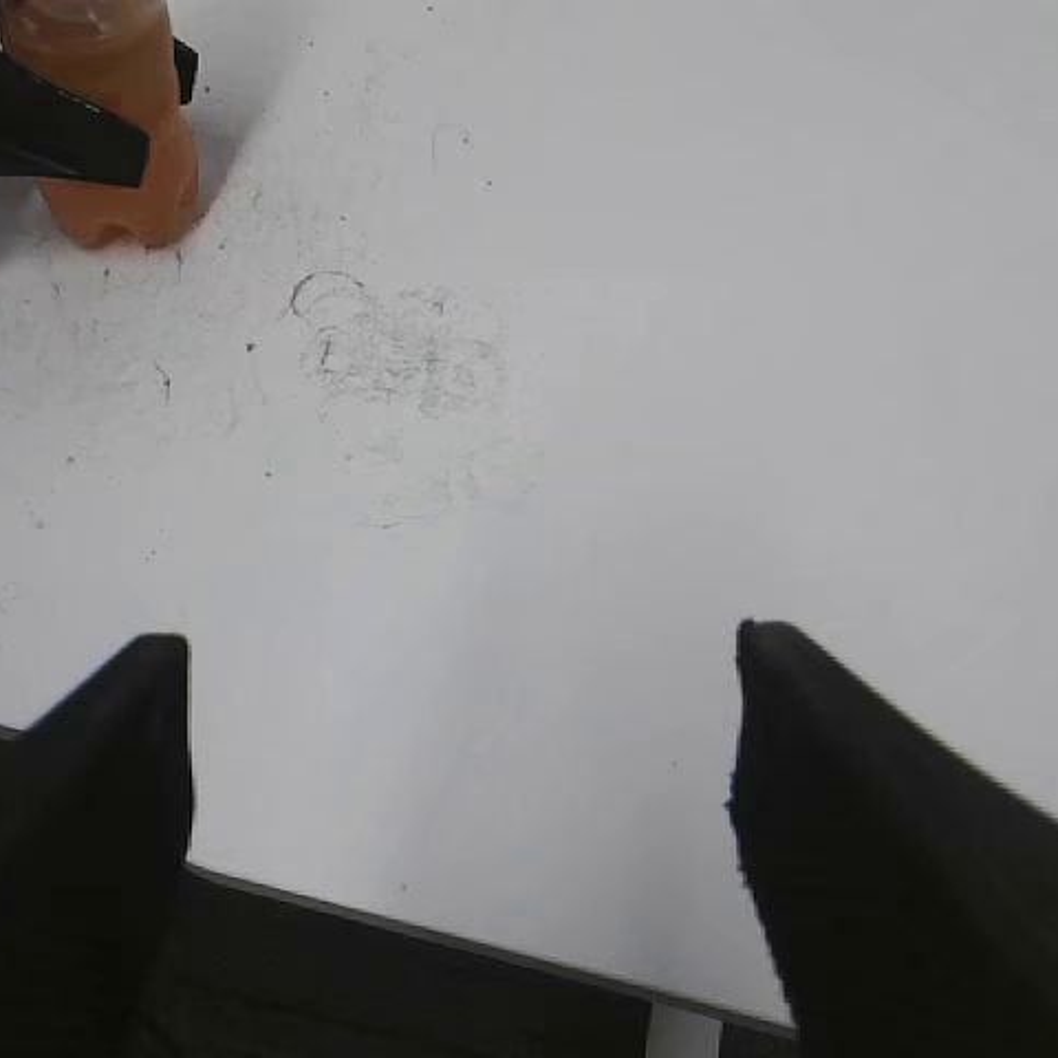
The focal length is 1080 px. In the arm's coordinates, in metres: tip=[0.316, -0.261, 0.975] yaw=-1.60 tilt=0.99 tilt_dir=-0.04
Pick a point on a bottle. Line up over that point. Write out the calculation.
Bottle: pixel (162, 195)
Where the gripper would land: (438, 990)
Offset right in the picture ~ -0.107 m
Offset up in the picture ~ 0.275 m
Picture right, in the arm's axes = (cos(yaw), sin(yaw)) = (cos(-1.60), sin(-1.60)) = (-0.029, -1.000)
Picture up, in the arm's axes = (-sin(yaw), cos(yaw)) = (1.000, -0.029)
Move = offset right * picture right + offset up * picture up = -0.107 * (-0.029, -1.000) + 0.275 * (1.000, -0.029) = (0.278, 0.099) m
New position = tip + move = (0.316, -0.261) + (0.278, 0.099) = (0.594, -0.162) m
Length of the move = sqrt(0.278**2 + 0.099**2) = 0.295 m
Already lined up (within 0.02 m)? 0.295 >= 0.02, so no
